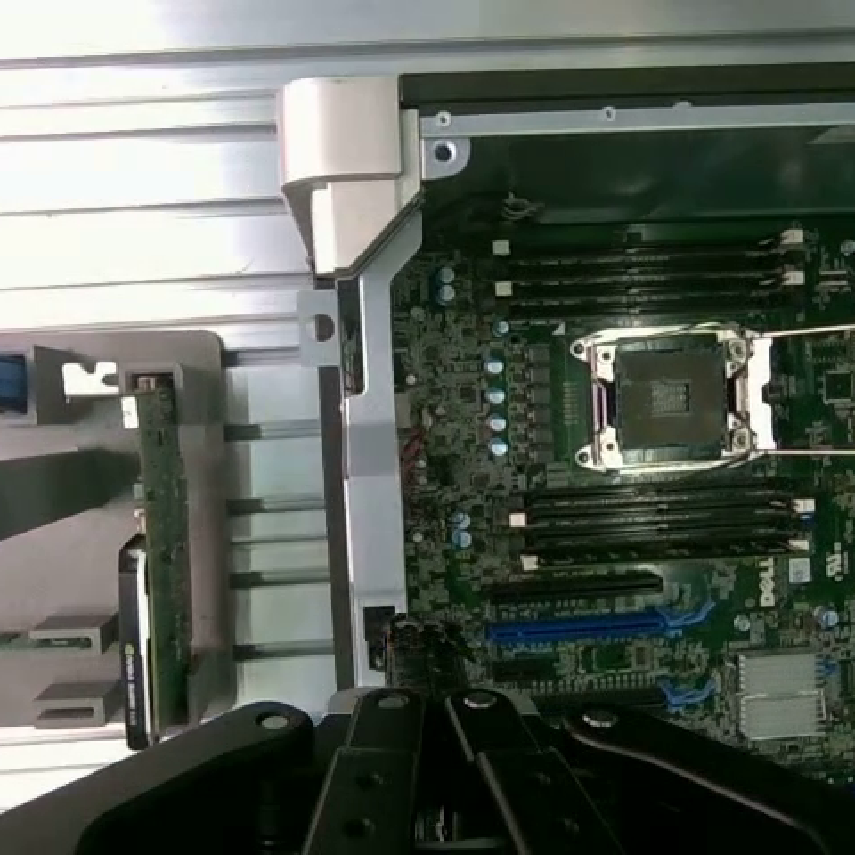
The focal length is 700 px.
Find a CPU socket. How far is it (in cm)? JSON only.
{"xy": [668, 383], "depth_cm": 36.0}
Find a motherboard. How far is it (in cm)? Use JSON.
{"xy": [665, 419], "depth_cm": 36.1}
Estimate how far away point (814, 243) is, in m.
0.362
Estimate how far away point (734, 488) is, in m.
0.363
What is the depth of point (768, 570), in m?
0.368
